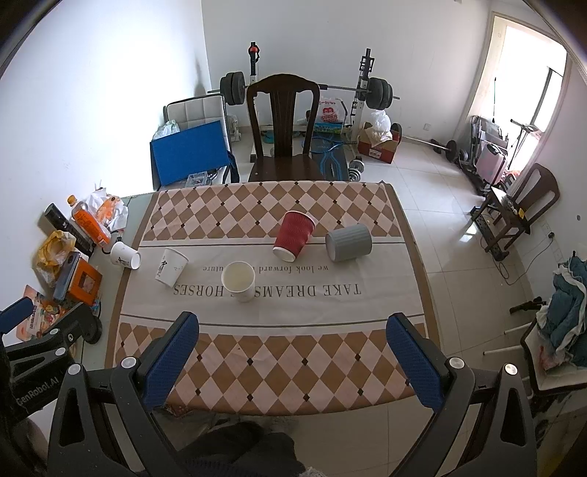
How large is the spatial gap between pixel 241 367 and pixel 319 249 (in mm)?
366

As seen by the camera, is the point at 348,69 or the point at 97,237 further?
the point at 348,69

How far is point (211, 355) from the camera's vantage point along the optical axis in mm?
460

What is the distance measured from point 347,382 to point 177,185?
127.0 cm

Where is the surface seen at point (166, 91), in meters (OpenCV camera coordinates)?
(-0.815, -1.039, 1.045)

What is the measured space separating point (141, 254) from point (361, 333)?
2.204 feet

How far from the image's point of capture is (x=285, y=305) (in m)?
0.532

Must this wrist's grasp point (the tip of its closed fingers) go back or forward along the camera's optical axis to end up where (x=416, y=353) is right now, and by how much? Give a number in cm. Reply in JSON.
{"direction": "back", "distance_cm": 5.0}

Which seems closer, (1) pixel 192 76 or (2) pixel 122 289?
(2) pixel 122 289

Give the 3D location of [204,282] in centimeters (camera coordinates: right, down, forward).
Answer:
(-22.6, 8.6, 56.0)

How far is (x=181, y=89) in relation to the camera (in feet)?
4.062

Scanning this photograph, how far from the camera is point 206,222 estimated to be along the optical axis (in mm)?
664

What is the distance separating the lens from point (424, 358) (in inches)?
2.87

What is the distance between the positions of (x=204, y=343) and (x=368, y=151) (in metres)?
2.197

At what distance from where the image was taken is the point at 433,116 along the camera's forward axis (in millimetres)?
1987

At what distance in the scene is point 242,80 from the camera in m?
1.512

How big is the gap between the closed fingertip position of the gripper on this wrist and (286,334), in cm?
39.8

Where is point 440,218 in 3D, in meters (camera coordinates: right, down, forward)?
(1.297, -0.271, 1.659)

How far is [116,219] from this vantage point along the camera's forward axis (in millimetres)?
670

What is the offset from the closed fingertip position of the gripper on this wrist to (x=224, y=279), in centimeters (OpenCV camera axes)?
(-14.7, 2.7, 34.9)

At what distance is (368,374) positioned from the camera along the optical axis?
0.440 metres

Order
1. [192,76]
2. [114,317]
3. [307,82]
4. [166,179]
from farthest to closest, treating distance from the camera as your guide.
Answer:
1. [192,76]
2. [166,179]
3. [307,82]
4. [114,317]

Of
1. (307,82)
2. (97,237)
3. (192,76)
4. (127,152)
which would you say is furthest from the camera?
(192,76)

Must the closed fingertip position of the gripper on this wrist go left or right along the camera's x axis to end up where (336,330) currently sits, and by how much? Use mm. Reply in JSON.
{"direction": "right", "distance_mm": 105}

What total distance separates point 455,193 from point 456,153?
75.0cm

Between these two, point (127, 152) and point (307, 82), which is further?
point (307, 82)

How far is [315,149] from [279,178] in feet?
2.452
